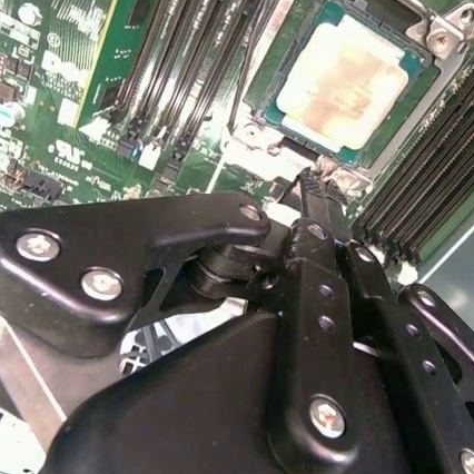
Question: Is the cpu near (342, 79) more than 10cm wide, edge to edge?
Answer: No

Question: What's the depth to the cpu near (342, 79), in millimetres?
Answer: 175mm

